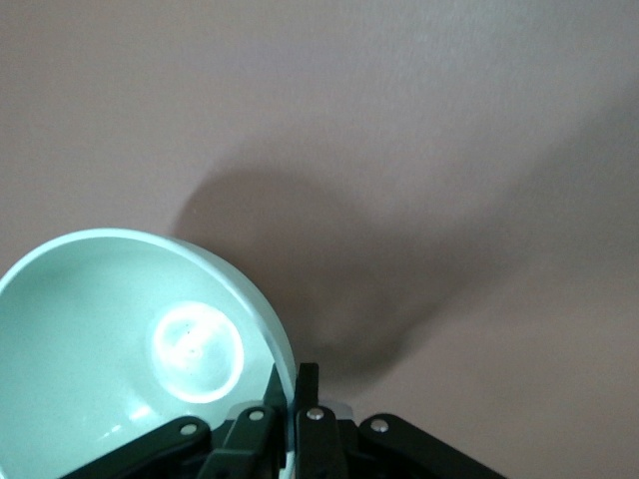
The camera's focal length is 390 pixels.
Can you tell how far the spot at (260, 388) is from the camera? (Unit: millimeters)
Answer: approximately 192 millimeters
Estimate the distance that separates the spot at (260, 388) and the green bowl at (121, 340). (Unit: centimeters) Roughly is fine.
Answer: approximately 7 centimeters
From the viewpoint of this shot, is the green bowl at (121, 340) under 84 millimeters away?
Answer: no
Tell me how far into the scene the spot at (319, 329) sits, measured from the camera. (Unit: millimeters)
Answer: approximately 202 millimeters
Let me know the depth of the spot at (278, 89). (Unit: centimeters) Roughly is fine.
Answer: approximately 18 centimeters
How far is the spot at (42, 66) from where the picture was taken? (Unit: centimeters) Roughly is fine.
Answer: approximately 20 centimeters
